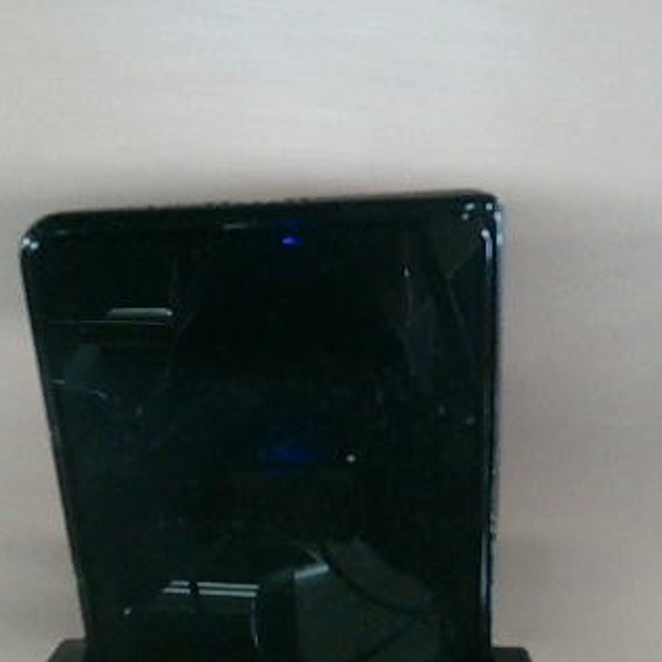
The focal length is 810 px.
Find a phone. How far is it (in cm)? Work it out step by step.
Position in the image: (273, 373)
Edges: (70, 542), (491, 533)
Apparent size = √((491 - 70)² + (542 - 533)²) = 421 px
Physical size ≈ 7.1 cm
Depth = focal length × physical size / apparent size = 810 × 7.1 / 421 = 13.7 cm
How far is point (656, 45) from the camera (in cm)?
17.1
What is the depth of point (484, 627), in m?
0.141
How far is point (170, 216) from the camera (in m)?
0.121
